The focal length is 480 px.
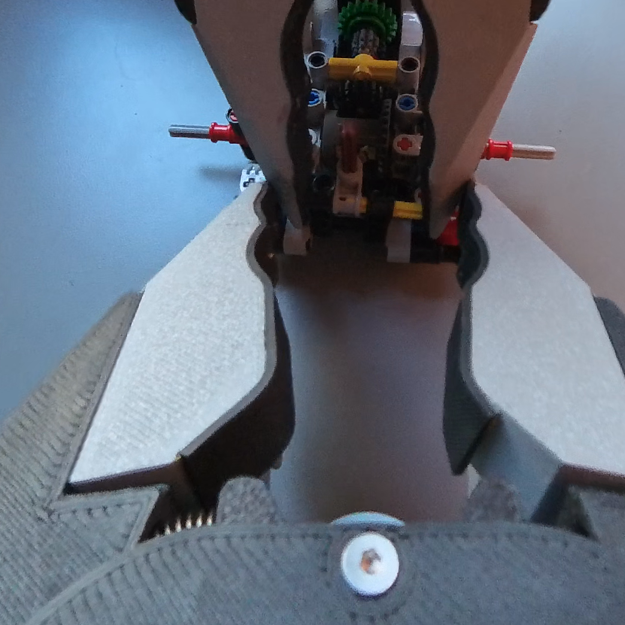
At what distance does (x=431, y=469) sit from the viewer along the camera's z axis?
152 millimetres

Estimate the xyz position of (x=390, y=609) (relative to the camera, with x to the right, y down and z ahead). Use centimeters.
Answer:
(0.8, 2.8, 5.2)

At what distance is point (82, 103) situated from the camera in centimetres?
19.7

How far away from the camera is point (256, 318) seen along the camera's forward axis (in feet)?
0.291

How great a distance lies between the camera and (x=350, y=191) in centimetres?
13.8

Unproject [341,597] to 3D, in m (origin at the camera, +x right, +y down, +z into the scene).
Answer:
(0.003, 0.027, 0.053)

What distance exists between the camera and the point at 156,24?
0.202m

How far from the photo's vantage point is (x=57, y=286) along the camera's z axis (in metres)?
0.181

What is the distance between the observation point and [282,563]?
5.5 cm

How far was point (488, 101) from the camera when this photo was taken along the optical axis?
0.103 meters

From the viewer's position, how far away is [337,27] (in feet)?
0.552

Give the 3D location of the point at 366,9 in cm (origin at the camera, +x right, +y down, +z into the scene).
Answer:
(1.9, -10.7, 15.3)
